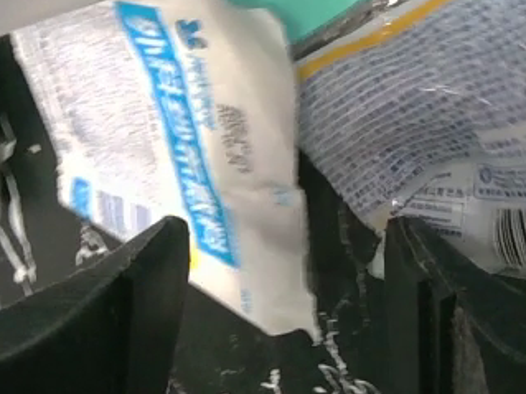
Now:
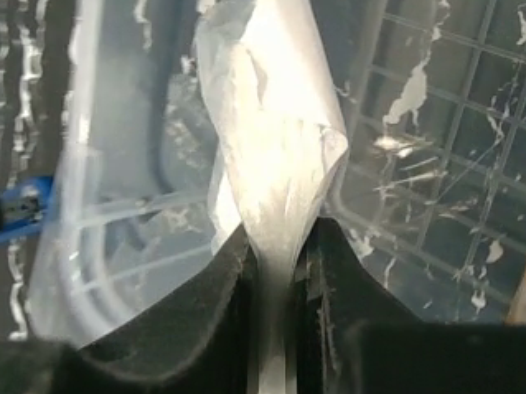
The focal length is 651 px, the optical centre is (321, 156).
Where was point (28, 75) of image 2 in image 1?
out of view
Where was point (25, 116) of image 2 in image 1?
out of view
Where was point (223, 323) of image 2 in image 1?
on the gripper
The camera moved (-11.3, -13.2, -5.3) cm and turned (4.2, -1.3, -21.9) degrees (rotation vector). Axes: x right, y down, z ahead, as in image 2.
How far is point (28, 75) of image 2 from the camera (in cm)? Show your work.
In image 1: out of view, so can't triangulate
Depth by eye ≈ 44.5 cm
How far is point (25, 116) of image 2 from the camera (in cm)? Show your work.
In image 1: out of view, so can't triangulate
Depth by eye ≈ 45.6 cm
